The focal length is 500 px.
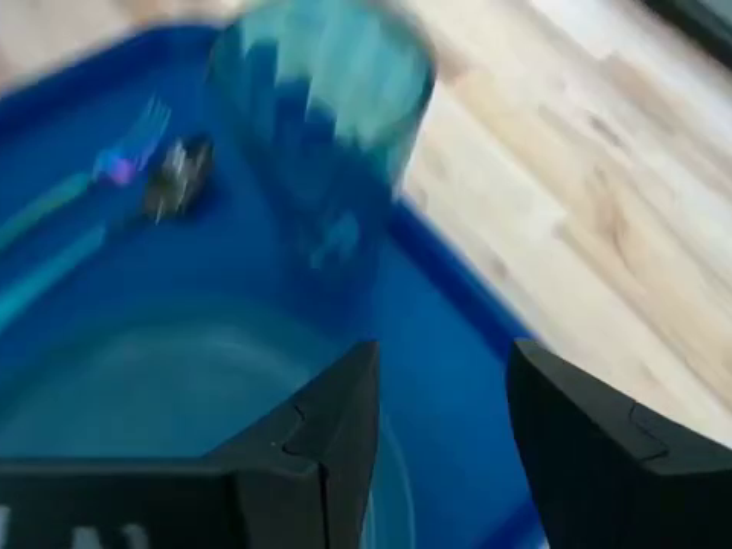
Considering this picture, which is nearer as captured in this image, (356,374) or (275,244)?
(356,374)

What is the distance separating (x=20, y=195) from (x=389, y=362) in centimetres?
27.7

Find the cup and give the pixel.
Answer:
(324, 92)

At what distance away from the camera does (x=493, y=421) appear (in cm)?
30.0

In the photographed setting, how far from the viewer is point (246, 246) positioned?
344mm

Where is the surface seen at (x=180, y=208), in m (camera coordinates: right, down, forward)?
(-0.125, -0.045, 0.345)

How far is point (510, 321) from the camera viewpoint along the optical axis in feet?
1.000

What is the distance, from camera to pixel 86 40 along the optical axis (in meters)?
0.415

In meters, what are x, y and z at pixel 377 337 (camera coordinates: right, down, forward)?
(0.008, 0.041, 0.320)

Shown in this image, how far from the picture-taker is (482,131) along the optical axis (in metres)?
0.394

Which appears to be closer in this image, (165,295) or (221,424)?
(221,424)

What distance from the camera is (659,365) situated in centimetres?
31.9

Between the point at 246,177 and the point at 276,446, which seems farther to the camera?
the point at 246,177

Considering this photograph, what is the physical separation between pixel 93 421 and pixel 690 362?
37.4 cm

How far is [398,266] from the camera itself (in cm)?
34.1

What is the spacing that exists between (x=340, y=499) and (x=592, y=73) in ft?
1.515

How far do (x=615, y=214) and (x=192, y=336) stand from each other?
12.26 inches

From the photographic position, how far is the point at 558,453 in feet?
0.252
